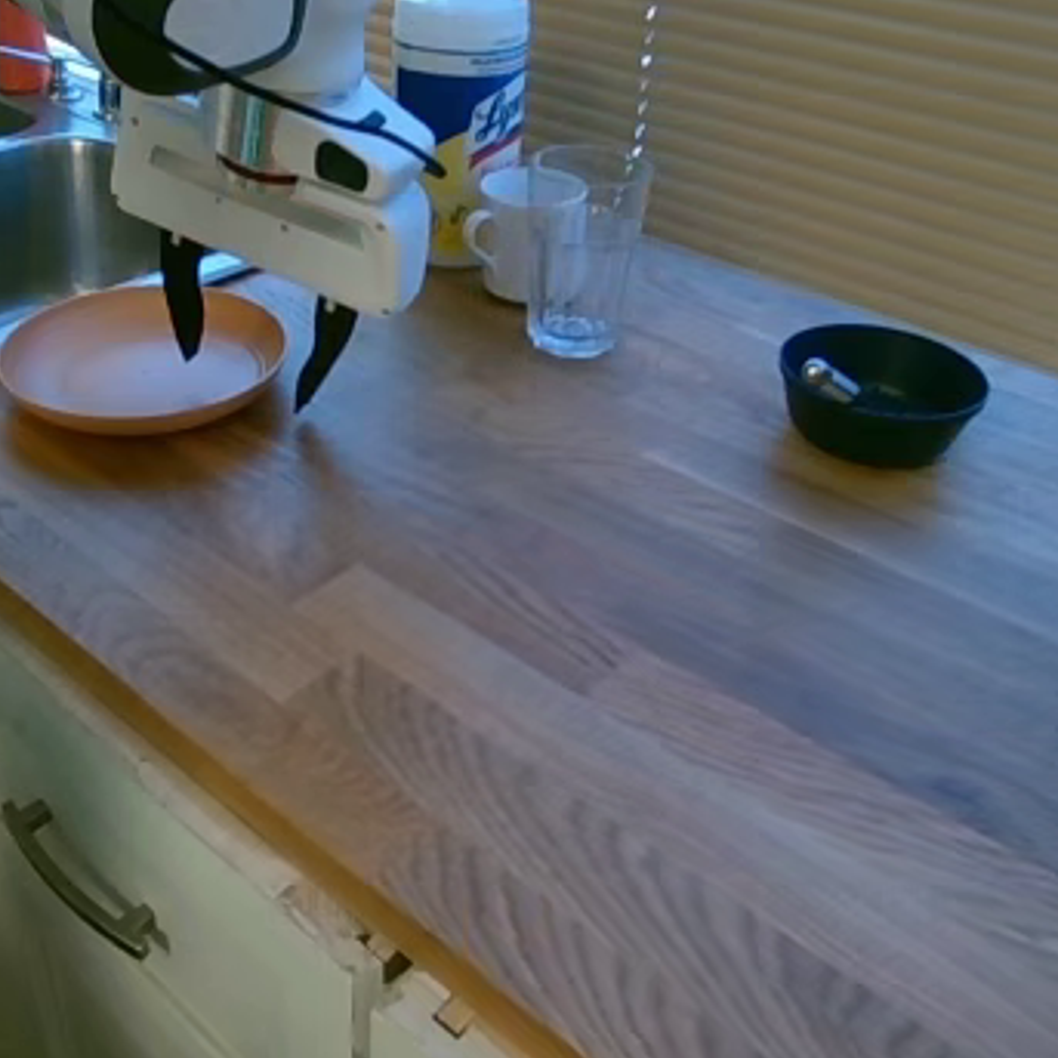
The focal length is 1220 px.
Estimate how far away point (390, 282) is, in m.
0.675
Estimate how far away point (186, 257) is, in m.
0.749
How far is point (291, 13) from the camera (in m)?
0.570
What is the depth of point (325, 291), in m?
0.705
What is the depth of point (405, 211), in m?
0.658
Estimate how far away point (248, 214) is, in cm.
70.1
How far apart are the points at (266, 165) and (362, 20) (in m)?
0.089
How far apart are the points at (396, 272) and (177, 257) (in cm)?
15.8
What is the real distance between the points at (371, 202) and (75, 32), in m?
0.175
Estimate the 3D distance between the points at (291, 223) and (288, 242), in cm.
1.2
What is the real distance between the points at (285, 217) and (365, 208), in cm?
6.0
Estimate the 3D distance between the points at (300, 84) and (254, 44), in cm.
6.0
